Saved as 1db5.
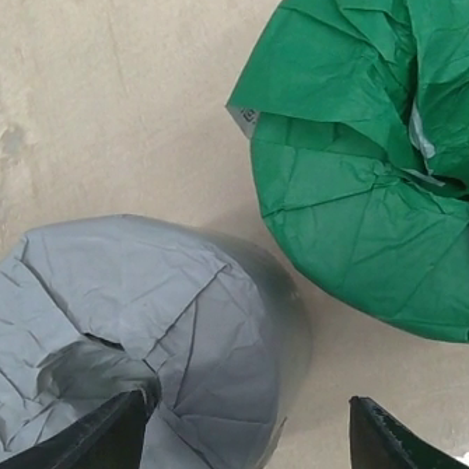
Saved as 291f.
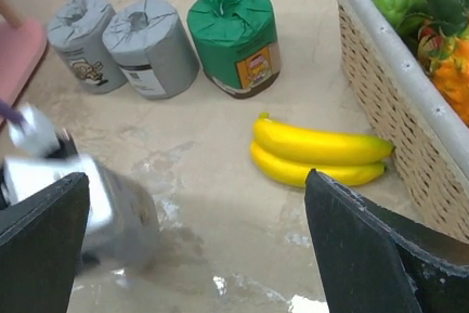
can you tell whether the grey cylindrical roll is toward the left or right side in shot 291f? Left.
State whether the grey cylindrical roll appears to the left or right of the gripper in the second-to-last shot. Left.
